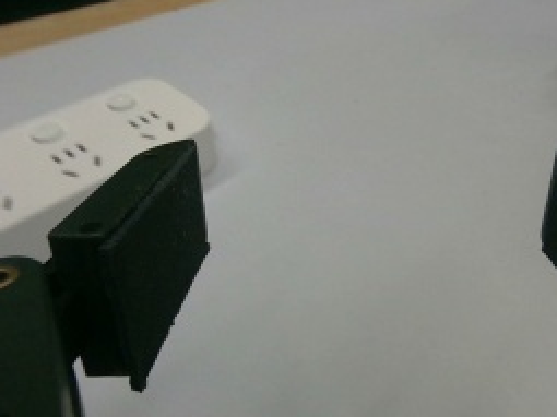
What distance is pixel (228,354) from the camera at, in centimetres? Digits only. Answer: 20.5
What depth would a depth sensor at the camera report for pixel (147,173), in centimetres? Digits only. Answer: 9.3
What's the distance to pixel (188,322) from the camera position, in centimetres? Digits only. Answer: 21.7
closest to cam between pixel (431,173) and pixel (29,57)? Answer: pixel (431,173)
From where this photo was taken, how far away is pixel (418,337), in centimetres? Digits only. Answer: 20.6
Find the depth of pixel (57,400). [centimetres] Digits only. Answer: 5.4
